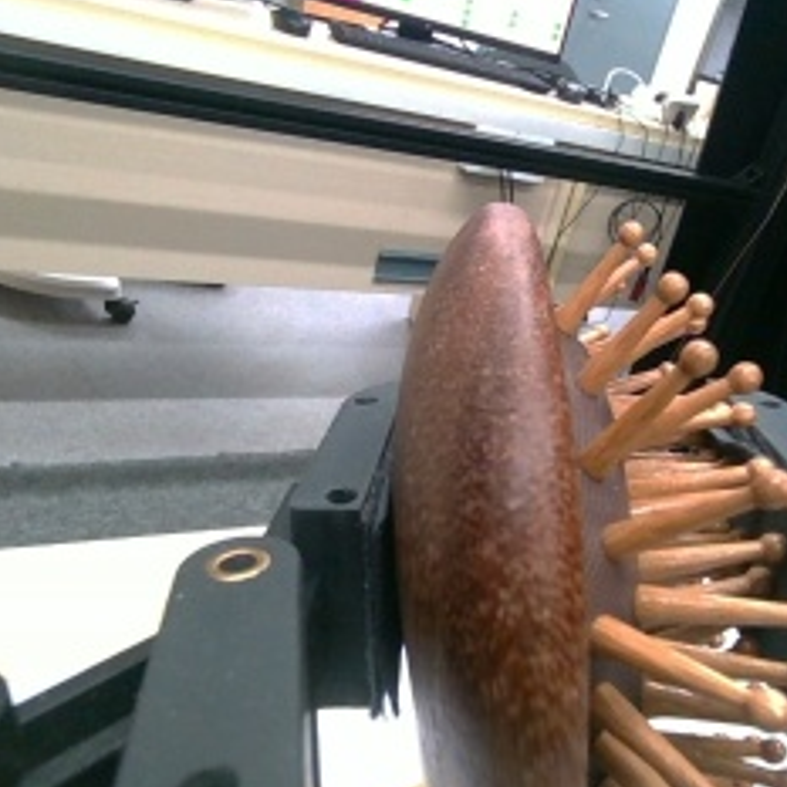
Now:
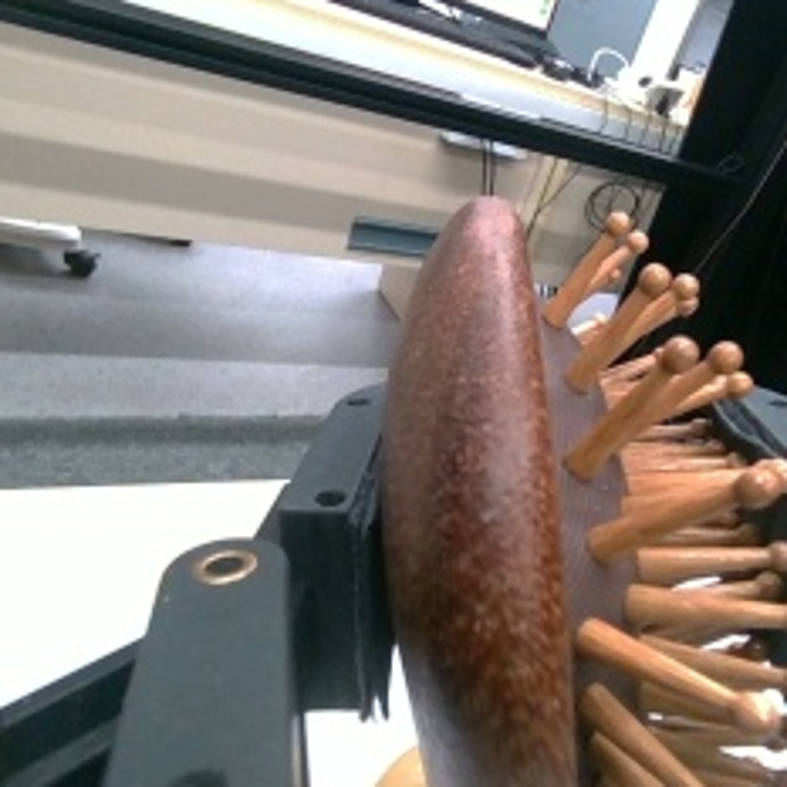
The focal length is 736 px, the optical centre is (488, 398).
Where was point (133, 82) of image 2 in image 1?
[160, 137]
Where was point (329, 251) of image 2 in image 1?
[356, 285]
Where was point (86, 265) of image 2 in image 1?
[125, 312]
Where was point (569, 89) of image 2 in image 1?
[583, 111]
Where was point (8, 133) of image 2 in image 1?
[45, 193]
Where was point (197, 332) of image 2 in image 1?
[233, 371]
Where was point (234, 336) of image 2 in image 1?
[269, 372]
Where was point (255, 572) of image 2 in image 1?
on the gripper
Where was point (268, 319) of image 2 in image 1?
[301, 354]
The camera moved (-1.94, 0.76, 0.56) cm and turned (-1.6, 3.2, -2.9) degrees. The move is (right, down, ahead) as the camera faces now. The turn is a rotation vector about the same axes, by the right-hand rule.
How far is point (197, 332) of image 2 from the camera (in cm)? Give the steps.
In image 1: (233, 371)
Lens distortion: small
With the camera's turn undone = (233, 371) rotated by (1.6, -3.2, 2.9) degrees = (188, 335)
Shift in x = 188 − 197 = -9 px, too small to triangulate
Estimated depth ≈ 163.0 cm
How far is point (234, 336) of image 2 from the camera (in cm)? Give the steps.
In image 1: (269, 372)
Lens distortion: small
With the camera's turn undone = (269, 372) rotated by (1.6, -3.2, 2.9) degrees = (225, 338)
Shift in x = 225 − 234 = -9 px, too small to triangulate
Estimated depth ≈ 167.3 cm
